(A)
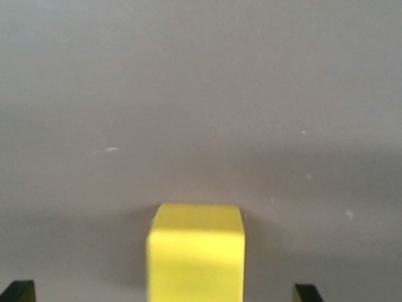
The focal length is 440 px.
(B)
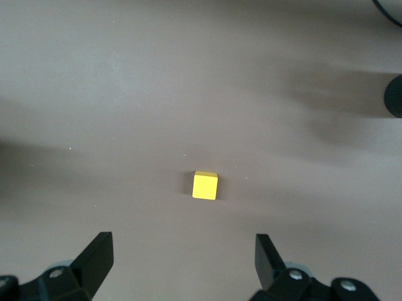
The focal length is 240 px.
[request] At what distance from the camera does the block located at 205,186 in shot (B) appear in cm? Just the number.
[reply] 51.2
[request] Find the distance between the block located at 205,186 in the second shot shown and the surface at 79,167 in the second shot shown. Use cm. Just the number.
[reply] 30.1
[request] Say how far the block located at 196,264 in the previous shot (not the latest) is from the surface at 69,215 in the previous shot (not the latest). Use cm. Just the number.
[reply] 9.4
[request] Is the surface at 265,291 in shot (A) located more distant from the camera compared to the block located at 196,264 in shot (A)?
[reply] Yes.
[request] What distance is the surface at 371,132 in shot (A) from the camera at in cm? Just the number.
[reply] 25.8
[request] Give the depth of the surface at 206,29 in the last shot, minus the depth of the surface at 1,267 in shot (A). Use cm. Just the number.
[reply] 24.1
